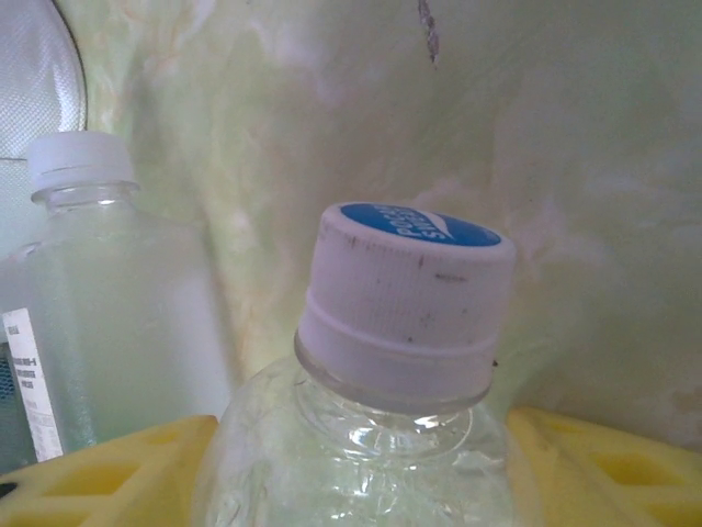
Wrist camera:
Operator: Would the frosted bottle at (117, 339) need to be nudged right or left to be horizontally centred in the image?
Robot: right
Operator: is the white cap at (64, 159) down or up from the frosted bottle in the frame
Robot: up
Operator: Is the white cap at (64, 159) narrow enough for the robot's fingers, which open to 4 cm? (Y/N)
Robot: Y.
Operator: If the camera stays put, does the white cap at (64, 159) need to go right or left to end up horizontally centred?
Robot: right
